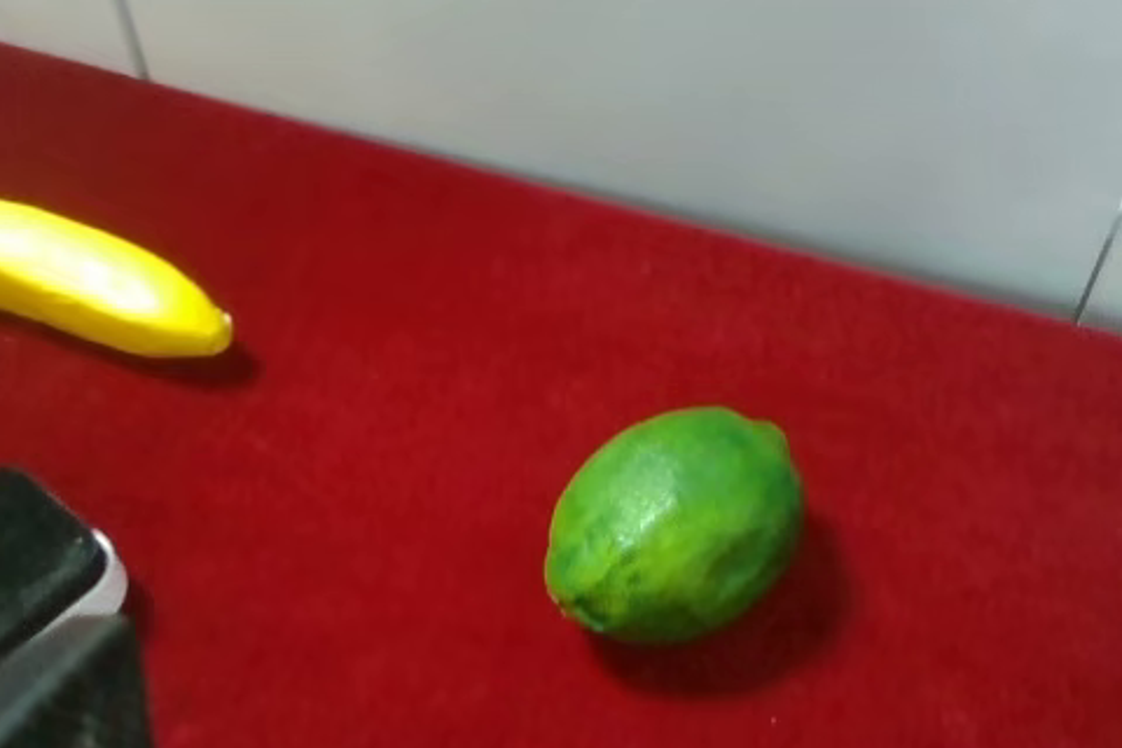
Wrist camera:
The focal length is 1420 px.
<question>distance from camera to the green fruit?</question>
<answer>41.4 cm</answer>
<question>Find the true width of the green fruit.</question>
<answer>7.1 cm</answer>
